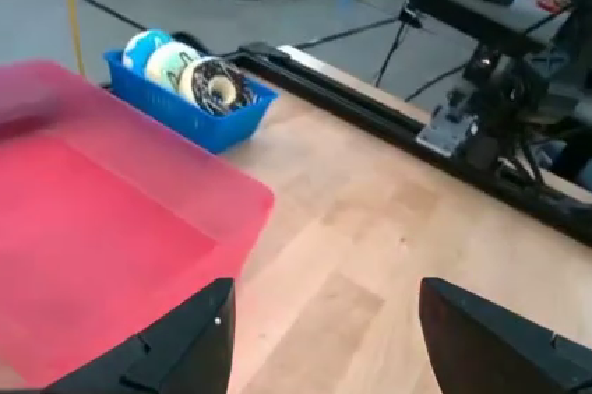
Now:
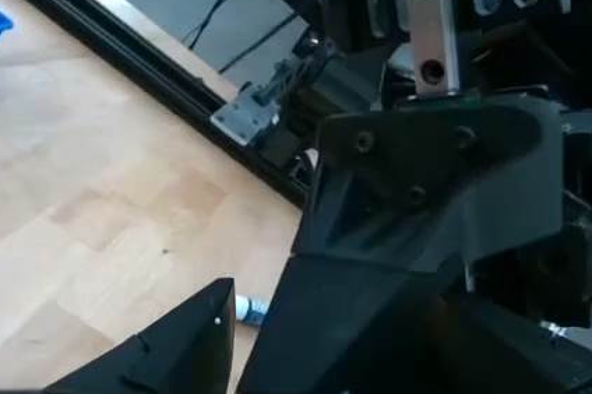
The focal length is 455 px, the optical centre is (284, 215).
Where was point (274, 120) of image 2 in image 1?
[473, 130]
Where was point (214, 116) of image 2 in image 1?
[418, 137]
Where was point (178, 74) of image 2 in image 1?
[382, 110]
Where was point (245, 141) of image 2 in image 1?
[448, 153]
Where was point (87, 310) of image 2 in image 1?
[359, 279]
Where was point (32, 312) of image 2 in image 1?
[326, 278]
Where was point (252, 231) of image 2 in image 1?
[468, 224]
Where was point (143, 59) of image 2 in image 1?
[354, 103]
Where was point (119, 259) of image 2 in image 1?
[371, 246]
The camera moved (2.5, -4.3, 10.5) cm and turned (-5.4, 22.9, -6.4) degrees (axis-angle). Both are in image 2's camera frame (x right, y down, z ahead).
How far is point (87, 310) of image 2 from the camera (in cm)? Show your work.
Same point in image 1: (359, 279)
Lens distortion: small
Corrected for the turn = (359, 279) rotated by (5.4, -22.9, 6.4) degrees = (169, 234)
Parallax in x = 169 - 87 = 82 px
Pixels from centre = 169 - 284 = -115 px
Depth = (focal length × move right - pixels from centre × move ahead) / parallax = (455 × 2.5 - (-115) × 10.5) / 82 = (1137.5 - (-1207.5)) / 82 = 2345 / 82 = 28.6 cm
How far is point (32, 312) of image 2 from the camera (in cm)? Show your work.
Same point in image 1: (326, 278)
Lens distortion: small
Corrected for the turn = (326, 278) rotated by (5.4, -22.9, 6.4) degrees = (135, 230)
Parallax in x = 135 - 32 = 103 px
Pixels from centre = 135 - 284 = -149 px
Depth = (focal length × move right - pixels from centre × move ahead) / parallax = (455 × 2.5 - (-149) × 10.5) / 103 = (1137.5 - (-1564.5)) / 103 = 2702 / 103 = 26.2 cm
